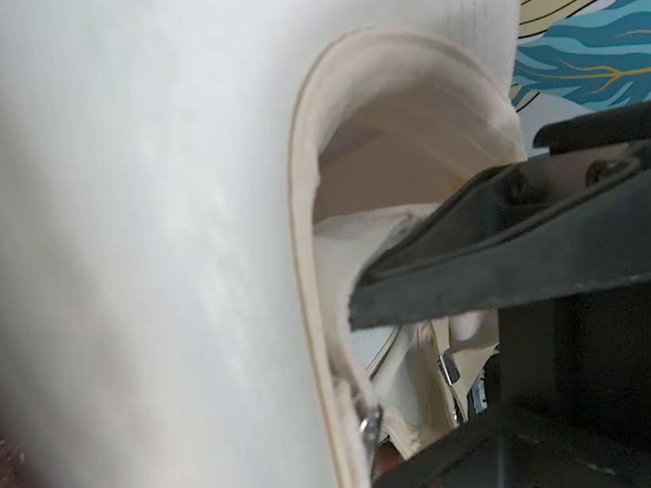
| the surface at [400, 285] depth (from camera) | 8.3 cm |
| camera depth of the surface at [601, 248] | 8.6 cm |
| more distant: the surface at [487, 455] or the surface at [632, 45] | The surface at [632, 45] |
